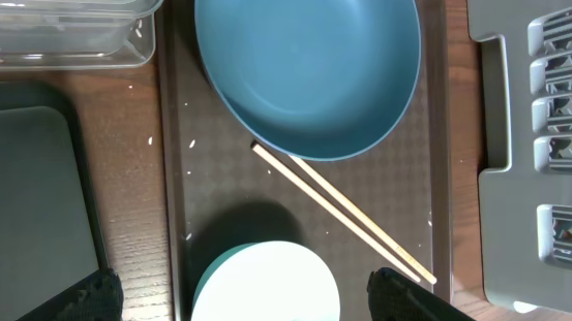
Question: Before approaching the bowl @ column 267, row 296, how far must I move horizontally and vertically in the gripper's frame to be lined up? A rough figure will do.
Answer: Go 2 cm right and 16 cm down.

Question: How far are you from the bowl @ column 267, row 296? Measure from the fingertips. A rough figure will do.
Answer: That's about 21 cm.

